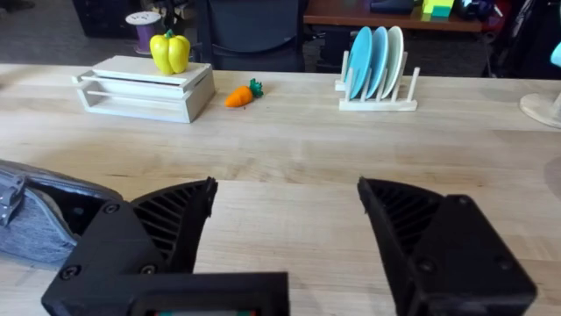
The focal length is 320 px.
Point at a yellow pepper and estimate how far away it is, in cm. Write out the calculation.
Pixel: (170, 46)
Edges: (154, 58), (189, 46)
Apparent size = √((189 - 154)² + (58 - 46)²) = 37 px
True size ≈ 5.7 cm
Distance from the camera = focal length · true size / apparent size = 320 · 5.7 / 37 = 49.3 cm
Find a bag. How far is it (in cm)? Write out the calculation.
Pixel: (51, 203)
Edges: (39, 262), (62, 175)
Apparent size = √((62 - 39)² + (262 - 175)²) = 90 px
True size ≈ 8.6 cm
Distance from the camera = focal length · true size / apparent size = 320 · 8.6 / 90 = 30.6 cm
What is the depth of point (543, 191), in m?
0.393
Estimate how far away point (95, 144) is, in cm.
46.4
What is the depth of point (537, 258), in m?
0.322
